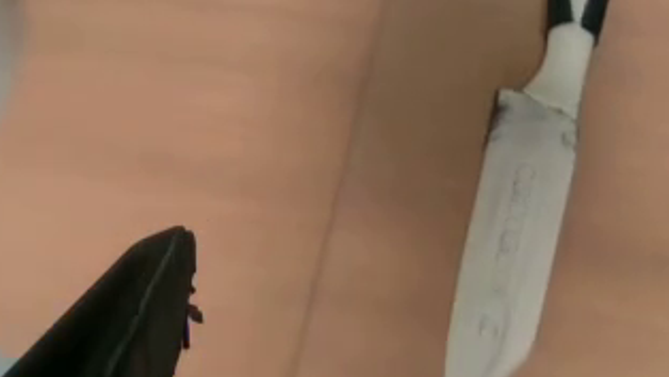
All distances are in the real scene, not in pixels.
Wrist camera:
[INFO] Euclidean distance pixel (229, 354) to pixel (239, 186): 8 cm
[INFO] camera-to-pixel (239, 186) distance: 35 cm
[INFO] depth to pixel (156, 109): 37 cm
